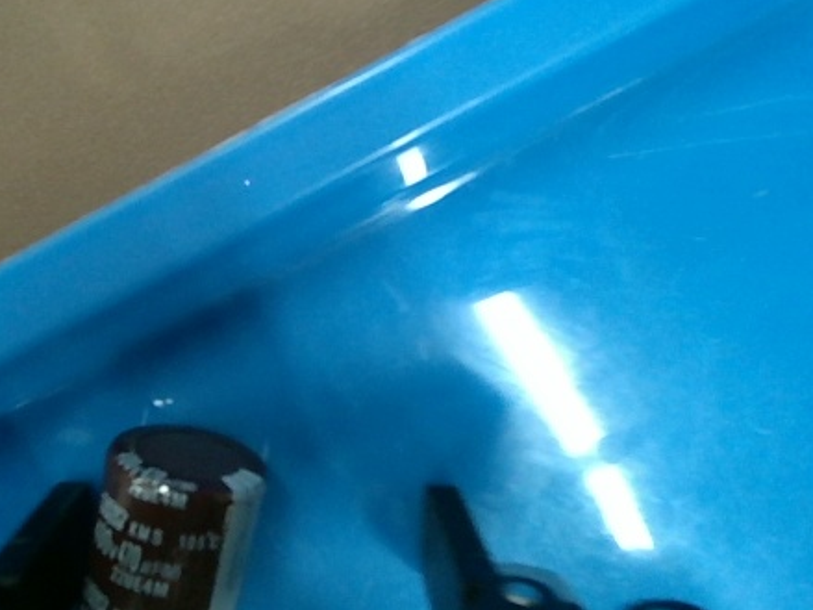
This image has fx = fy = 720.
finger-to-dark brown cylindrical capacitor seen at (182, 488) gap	5 cm
